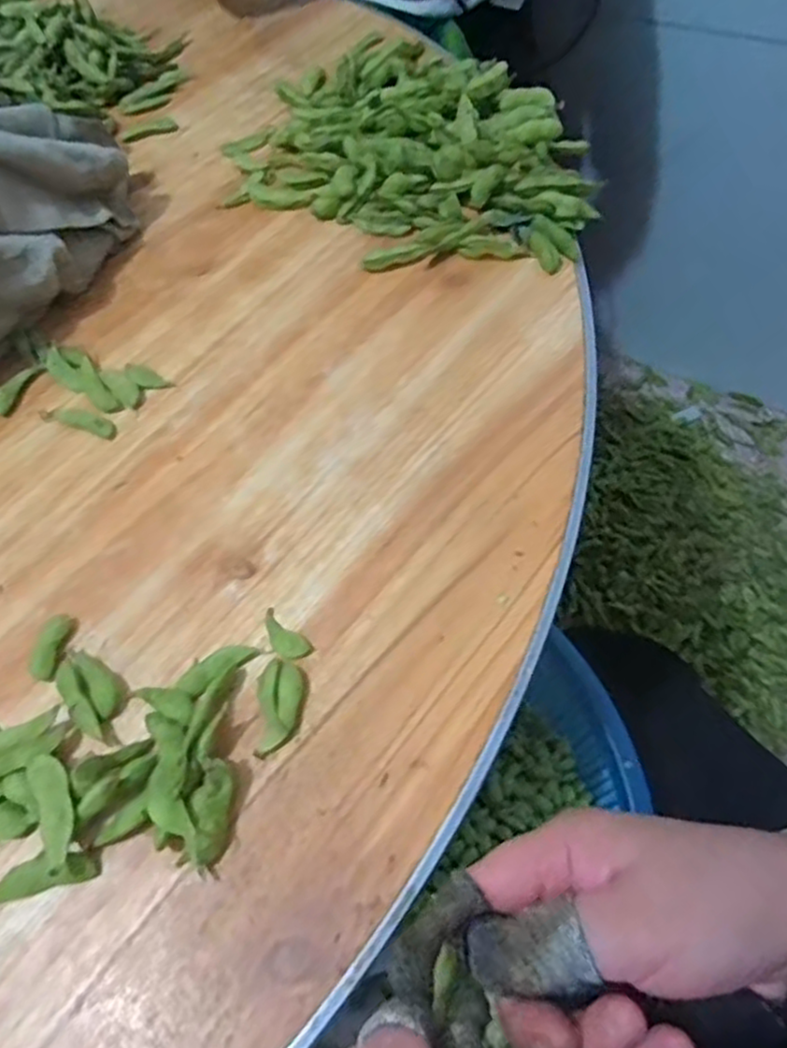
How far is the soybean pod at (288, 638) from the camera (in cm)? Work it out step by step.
Edge pixels: (266, 614), (312, 652)
Physical size: about 2.9 cm
Size in the image = sqrt((312 - 266)^2 + (652 - 614)^2) = 60 px
Focal length: about 700 px
Depth = focal length * physical size / size in the image = 700 * 2.9 / 60 = 33.8 cm
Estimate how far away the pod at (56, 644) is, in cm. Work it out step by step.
Edge pixels: (66, 615), (35, 679)
Physical size: about 3.5 cm
Size in the image = sqrt((66 - 35)^2 + (679 - 615)^2) = 71 px
Depth = focal length * physical size / size in the image = 700 * 3.5 / 71 = 34.5 cm
